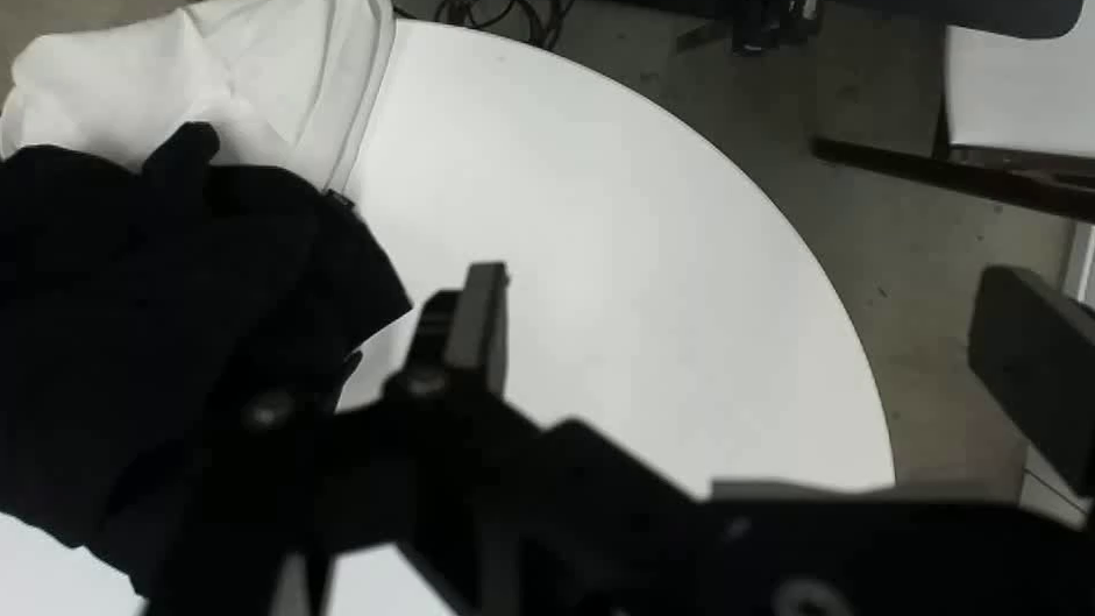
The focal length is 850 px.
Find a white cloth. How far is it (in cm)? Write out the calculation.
Location: (262, 61)
Endpoints: (31, 43), (381, 78)
Span in pixels = √((381 − 31)² + (78 − 43)²) = 352 px
Actual span ≈ 25.6 cm
Depth = focal length × actual span ÷ span in pixels = 850 × 25.6 ÷ 352 = 61.8 cm
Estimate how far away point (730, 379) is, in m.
0.660
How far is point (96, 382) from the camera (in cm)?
40.9
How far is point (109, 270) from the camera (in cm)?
46.8
